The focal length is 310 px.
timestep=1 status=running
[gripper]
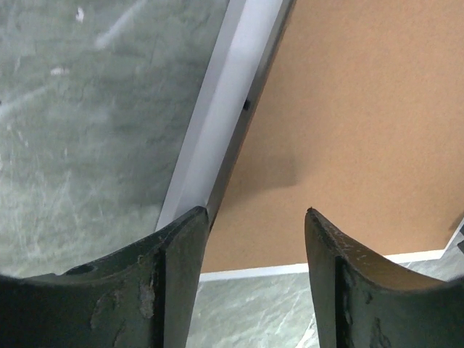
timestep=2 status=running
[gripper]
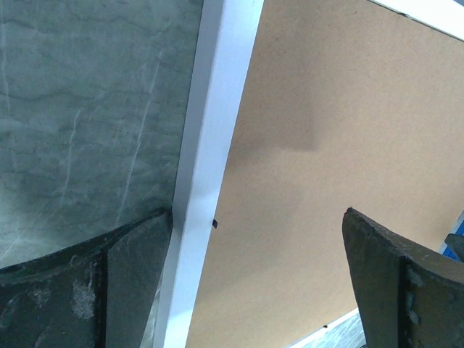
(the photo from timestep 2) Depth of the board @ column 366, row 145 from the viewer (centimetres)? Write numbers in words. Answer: Twenty-one centimetres
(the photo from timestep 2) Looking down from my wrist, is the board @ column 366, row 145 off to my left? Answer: No
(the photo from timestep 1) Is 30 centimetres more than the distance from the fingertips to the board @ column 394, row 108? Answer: Yes
